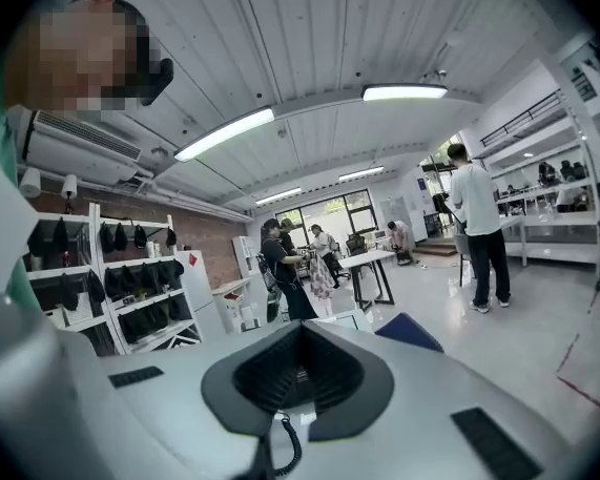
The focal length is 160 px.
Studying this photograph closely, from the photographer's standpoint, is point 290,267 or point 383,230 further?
point 383,230

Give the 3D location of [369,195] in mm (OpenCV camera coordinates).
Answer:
(2078, -1343, 4496)

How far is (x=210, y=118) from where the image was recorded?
1.526 metres

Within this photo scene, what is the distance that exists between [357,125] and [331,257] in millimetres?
2631

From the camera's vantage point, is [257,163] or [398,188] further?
[398,188]

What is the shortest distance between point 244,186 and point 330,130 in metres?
2.377

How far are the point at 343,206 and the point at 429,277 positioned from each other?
2973 mm

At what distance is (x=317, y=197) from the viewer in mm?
4678

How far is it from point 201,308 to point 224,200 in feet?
9.158

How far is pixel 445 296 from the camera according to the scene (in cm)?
165.2

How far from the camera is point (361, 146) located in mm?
3065

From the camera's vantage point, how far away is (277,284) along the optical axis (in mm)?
1858

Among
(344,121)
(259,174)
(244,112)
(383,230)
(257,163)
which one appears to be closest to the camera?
(244,112)

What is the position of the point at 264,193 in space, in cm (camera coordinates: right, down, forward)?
(-100.7, -130.8, 437.3)

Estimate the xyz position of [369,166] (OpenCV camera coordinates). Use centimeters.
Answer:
(184.3, -198.6, 387.4)

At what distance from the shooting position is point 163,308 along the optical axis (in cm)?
139.8

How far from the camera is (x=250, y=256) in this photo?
4745 millimetres

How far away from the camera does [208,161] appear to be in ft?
7.749

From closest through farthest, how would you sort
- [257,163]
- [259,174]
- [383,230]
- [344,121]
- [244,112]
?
1. [244,112]
2. [344,121]
3. [257,163]
4. [259,174]
5. [383,230]

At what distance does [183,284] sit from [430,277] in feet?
12.848

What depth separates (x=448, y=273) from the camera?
7.243 feet

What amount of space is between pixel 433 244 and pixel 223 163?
5.613 metres

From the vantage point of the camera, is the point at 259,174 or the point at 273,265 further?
the point at 259,174
